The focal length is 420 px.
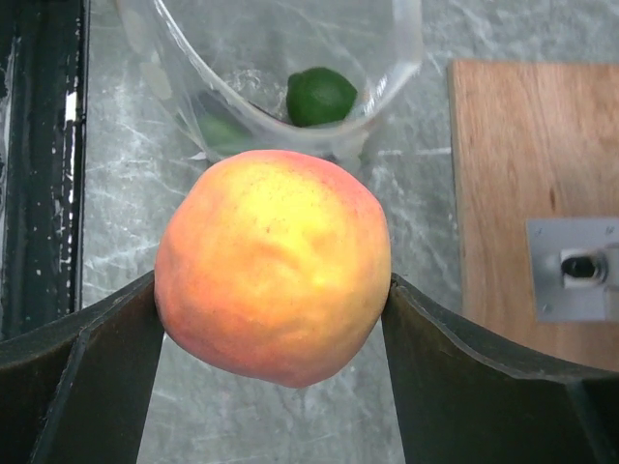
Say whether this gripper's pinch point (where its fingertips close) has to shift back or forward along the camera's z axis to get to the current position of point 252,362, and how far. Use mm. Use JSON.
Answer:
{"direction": "back", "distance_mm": 36}

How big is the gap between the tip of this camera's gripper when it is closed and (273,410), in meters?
0.279

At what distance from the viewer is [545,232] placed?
0.422m

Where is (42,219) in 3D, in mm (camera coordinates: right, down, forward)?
(-255, -11, 385)

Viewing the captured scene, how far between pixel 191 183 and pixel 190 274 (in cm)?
31.5

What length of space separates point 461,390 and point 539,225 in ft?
1.308

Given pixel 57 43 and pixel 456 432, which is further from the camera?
pixel 57 43

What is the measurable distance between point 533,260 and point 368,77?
247 millimetres

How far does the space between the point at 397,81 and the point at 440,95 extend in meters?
0.263

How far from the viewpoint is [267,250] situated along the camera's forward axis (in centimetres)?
10.7

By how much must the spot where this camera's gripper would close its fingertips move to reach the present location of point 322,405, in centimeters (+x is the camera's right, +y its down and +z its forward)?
(2.5, 14.3, 24.2)

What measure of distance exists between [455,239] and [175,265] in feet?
1.189

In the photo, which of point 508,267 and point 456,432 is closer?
point 456,432

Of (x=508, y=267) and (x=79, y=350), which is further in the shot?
(x=508, y=267)

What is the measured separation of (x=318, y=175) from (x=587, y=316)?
40.8 cm

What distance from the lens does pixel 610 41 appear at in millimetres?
480

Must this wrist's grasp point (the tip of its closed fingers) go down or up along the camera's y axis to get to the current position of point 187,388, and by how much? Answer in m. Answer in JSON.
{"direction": "down", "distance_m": 0.125}

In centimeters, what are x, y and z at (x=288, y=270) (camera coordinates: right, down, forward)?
(-0.5, 1.0, 10.8)

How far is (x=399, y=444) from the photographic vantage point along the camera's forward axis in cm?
39.3

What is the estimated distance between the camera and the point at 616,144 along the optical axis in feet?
1.473

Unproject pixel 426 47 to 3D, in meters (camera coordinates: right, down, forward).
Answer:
(0.125, -0.198, 0.455)

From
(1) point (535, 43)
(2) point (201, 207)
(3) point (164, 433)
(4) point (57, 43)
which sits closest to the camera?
(2) point (201, 207)

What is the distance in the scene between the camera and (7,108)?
0.394m

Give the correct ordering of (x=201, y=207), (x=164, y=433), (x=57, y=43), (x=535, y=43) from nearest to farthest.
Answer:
1. (x=201, y=207)
2. (x=164, y=433)
3. (x=57, y=43)
4. (x=535, y=43)

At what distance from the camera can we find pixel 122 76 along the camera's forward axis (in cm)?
41.6

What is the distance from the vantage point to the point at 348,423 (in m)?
0.391

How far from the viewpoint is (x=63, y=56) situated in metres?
0.411
